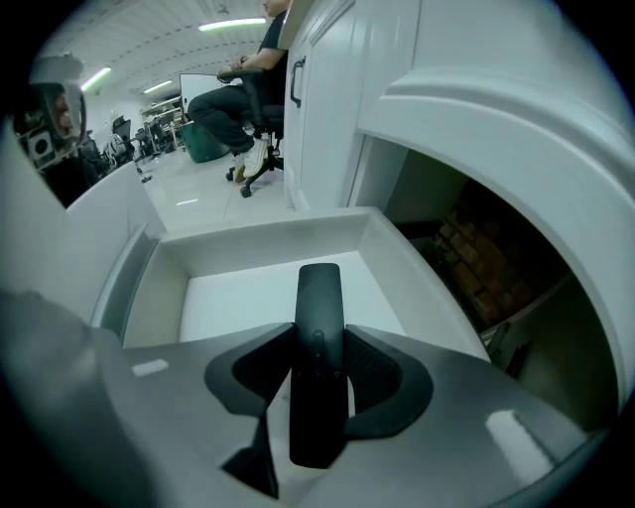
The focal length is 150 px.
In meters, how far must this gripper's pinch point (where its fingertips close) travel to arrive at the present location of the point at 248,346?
0.06

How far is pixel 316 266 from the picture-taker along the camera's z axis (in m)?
0.12

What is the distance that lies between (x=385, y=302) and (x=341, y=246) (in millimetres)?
81

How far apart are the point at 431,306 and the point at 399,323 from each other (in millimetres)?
48

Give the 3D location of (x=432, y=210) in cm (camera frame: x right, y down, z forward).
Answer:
(21.5, -7.4, 23.6)

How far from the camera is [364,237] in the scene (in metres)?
0.17

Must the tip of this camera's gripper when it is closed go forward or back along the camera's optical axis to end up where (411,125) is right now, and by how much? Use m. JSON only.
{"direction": "back", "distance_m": 0.045}

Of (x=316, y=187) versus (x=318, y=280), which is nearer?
(x=318, y=280)

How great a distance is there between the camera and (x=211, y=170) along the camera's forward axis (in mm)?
1266

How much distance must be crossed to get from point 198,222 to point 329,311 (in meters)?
0.91

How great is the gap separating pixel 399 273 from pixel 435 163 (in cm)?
17.4

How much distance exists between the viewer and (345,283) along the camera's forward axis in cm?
16.2

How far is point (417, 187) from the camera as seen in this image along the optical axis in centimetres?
18.6

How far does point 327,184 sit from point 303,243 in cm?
10.9

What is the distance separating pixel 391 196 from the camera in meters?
0.18

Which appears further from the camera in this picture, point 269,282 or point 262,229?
point 269,282

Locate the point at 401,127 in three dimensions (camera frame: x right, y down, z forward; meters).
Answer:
(0.051, -0.075, 0.069)

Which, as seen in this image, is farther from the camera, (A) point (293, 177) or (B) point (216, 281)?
(A) point (293, 177)

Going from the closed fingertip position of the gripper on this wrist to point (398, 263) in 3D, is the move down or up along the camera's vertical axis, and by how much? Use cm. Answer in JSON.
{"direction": "up", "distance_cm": 4.0}

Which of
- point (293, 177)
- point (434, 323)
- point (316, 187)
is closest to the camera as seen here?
point (434, 323)

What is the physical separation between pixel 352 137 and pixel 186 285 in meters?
0.23

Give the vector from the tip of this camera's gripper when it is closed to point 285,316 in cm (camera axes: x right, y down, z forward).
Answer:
(-2.3, 0.9, 2.4)

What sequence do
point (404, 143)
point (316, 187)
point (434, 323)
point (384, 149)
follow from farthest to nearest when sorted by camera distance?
point (316, 187)
point (384, 149)
point (434, 323)
point (404, 143)

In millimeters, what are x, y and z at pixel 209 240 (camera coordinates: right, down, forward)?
(-97, -8, 118)

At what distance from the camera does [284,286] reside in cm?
15.1

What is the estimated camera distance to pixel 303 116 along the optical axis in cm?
26.7

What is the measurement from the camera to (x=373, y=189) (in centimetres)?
16.2
